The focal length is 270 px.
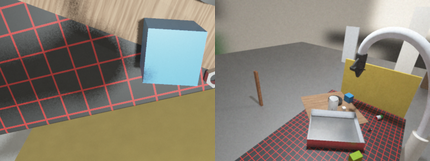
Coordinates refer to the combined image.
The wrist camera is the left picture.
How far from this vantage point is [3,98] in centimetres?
34.5

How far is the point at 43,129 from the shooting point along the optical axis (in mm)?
845

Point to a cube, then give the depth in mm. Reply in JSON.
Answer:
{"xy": [172, 51], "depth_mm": 252}

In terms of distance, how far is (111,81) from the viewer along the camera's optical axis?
328mm

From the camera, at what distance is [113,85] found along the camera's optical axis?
0.329m

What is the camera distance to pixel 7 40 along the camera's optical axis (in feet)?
1.032

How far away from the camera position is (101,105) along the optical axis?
13.41 inches

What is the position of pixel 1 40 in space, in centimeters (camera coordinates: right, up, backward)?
(-11.9, 4.5, -31.5)

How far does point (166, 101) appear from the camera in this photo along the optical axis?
2.611 feet

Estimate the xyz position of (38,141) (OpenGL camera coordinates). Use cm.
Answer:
(-19.7, -17.5, -78.8)

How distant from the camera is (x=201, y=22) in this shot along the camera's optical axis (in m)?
0.292
